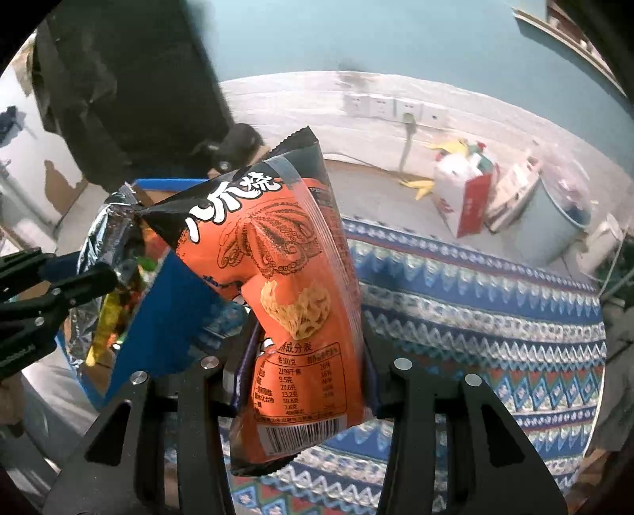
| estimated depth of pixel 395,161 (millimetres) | 817 |
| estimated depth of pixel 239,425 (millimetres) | 68 |
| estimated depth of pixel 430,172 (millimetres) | 786 |
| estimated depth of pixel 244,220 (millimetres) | 75 |
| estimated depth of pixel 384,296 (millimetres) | 287 |
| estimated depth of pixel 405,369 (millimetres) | 70 |
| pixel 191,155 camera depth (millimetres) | 804 |
